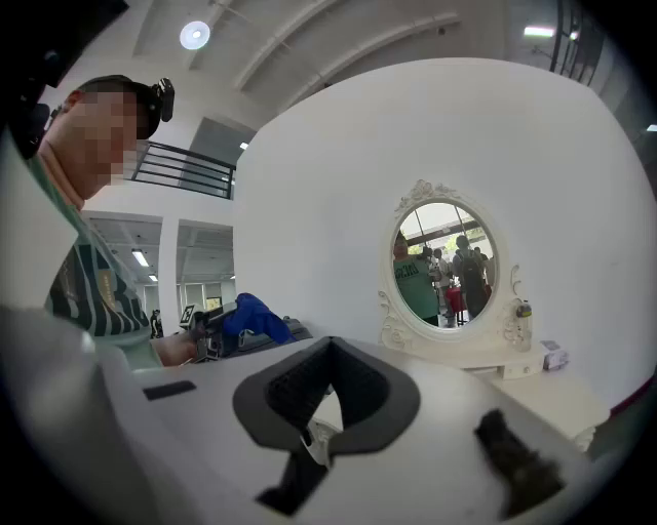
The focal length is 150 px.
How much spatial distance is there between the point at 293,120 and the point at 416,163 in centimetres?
149.9

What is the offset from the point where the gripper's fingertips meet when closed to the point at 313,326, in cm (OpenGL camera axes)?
(-10.4, -38.5, -88.3)

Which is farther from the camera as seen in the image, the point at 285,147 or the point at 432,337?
the point at 285,147

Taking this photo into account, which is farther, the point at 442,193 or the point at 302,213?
the point at 302,213

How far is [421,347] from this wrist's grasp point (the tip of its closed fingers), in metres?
0.712

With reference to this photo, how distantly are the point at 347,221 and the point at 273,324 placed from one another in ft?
2.241

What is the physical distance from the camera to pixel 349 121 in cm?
87.1

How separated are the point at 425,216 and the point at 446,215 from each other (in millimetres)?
94

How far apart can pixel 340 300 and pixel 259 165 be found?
188.7 centimetres

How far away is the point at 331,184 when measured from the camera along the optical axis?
938mm

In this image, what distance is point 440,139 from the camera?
540 millimetres

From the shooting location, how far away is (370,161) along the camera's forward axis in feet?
2.542

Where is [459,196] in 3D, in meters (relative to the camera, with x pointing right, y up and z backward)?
(0.535, 0.270, -0.505)

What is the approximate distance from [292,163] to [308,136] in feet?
0.905

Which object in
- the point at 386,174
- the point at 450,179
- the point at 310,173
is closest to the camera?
the point at 450,179

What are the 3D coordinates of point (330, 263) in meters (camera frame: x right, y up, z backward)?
(-0.001, -0.010, -0.919)

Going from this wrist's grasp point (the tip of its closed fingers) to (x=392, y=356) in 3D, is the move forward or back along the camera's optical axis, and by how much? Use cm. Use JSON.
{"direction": "back", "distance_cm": 3.0}

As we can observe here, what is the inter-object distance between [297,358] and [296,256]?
1061mm

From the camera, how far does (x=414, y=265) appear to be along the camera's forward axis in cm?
67.0

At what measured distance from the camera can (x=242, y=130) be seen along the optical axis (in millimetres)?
2632

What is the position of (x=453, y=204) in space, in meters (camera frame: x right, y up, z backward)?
(0.541, 0.250, -0.555)

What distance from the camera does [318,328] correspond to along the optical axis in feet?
3.153

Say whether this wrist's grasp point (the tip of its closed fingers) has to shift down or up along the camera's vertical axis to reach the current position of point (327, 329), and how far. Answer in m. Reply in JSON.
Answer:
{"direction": "down", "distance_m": 0.371}

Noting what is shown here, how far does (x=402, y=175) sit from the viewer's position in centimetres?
66.4

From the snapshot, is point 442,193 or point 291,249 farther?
point 291,249

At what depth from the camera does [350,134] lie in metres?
0.860

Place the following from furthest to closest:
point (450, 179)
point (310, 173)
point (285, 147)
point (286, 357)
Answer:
point (285, 147) > point (310, 173) > point (450, 179) > point (286, 357)
